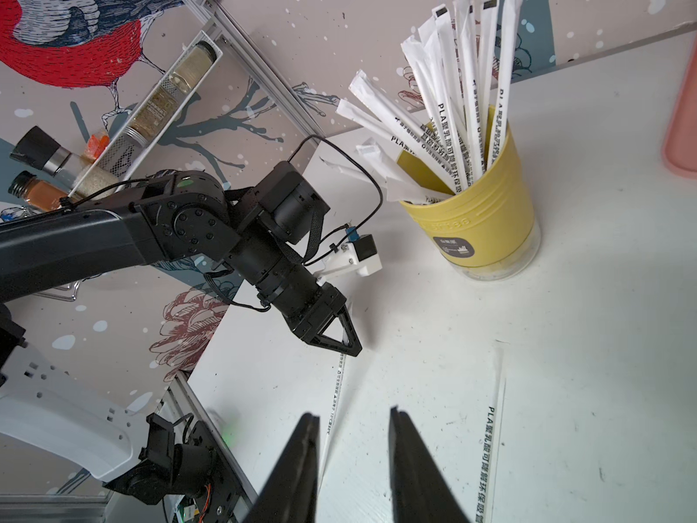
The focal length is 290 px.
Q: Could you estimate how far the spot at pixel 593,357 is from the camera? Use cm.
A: 26.5 centimetres
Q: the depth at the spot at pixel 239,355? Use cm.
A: 61.4 centimetres
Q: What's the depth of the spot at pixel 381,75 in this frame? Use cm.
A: 66.2 centimetres
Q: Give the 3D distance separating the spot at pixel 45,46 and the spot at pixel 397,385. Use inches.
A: 32.5 inches
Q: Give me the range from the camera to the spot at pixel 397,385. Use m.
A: 0.369 metres
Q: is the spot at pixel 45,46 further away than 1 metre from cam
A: Nope
